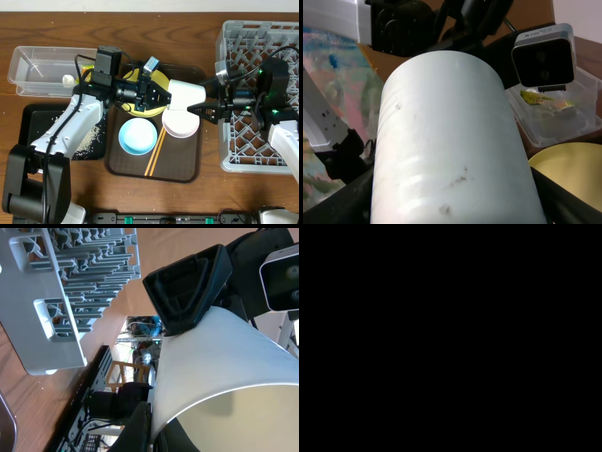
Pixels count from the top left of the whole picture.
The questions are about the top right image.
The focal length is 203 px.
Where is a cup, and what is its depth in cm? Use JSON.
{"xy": [449, 143], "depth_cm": 7.1}
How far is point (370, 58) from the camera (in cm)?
101.9
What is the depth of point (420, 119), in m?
0.079
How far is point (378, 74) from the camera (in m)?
1.079
